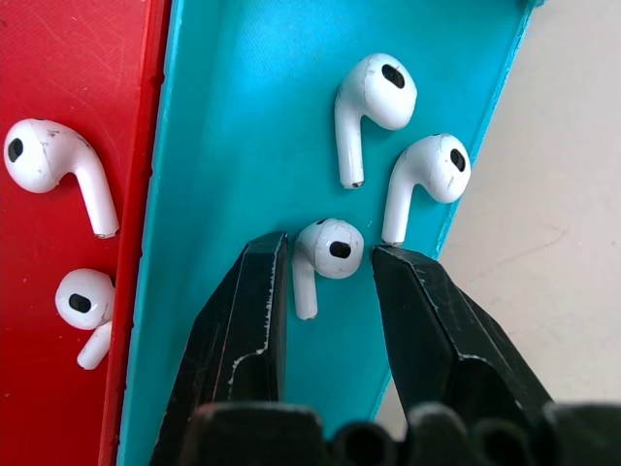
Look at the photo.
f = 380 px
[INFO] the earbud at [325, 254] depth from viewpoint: 0.090 meters
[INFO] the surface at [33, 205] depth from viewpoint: 0.093 meters
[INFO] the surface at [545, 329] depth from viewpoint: 0.116 meters
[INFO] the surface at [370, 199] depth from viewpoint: 0.099 meters
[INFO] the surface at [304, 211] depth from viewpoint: 0.097 meters
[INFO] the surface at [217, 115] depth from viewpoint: 0.085 meters
